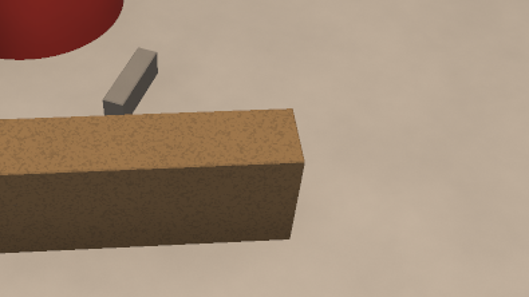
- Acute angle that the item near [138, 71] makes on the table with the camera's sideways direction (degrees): 73 deg
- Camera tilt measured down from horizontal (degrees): 46 deg
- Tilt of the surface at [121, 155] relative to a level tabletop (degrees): 0 deg
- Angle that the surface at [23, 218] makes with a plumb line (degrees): 0 deg
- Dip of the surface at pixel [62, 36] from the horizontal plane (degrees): 90 deg
